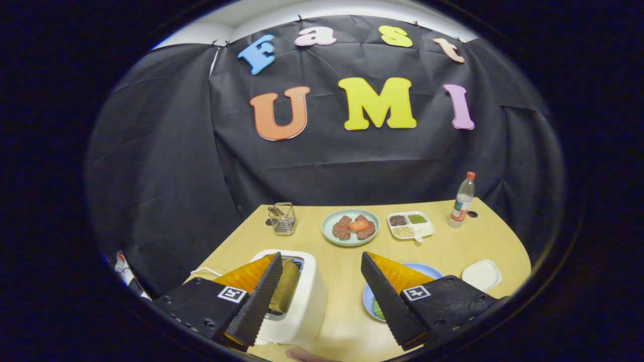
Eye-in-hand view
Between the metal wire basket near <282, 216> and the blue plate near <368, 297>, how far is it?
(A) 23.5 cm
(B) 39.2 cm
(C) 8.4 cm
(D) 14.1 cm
(B) 39.2 cm
